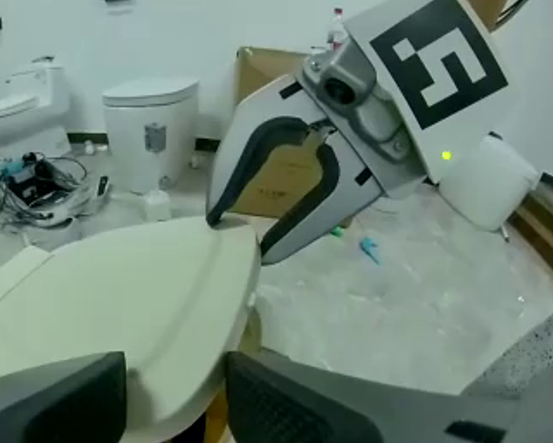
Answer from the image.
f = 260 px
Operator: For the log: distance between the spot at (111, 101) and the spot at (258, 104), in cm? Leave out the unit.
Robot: 100
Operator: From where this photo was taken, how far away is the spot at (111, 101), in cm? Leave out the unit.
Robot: 85
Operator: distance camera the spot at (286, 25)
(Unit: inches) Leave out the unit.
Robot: 58
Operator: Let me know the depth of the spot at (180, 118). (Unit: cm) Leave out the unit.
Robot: 111
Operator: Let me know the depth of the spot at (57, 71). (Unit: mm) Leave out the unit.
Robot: 1146
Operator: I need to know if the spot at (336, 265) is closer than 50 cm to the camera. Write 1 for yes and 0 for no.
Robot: 0
